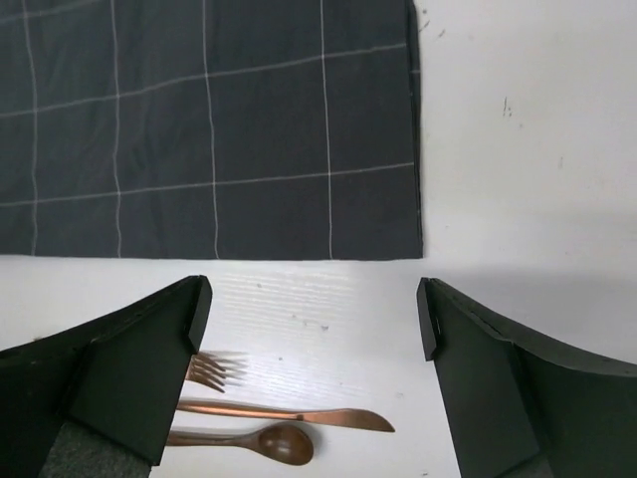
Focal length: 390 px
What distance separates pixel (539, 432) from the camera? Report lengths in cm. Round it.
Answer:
7
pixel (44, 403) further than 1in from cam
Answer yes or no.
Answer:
yes
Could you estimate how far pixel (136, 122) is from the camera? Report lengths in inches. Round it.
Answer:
13
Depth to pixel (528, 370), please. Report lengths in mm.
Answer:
72
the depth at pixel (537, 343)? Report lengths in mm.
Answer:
85
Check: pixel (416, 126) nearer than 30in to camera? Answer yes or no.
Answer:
yes
